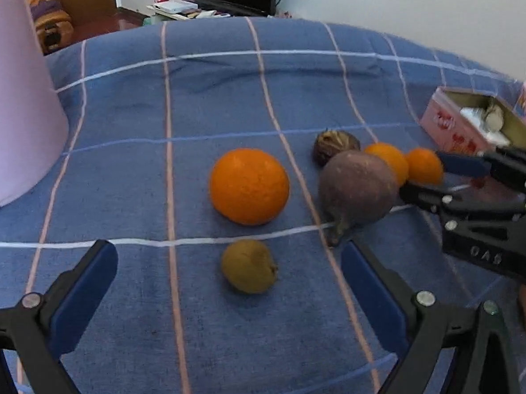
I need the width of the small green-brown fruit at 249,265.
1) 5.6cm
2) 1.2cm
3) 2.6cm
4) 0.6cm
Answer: 3
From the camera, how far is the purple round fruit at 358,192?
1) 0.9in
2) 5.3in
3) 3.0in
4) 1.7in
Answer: 2
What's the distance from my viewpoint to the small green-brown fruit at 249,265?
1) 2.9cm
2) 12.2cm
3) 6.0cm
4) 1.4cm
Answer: 2
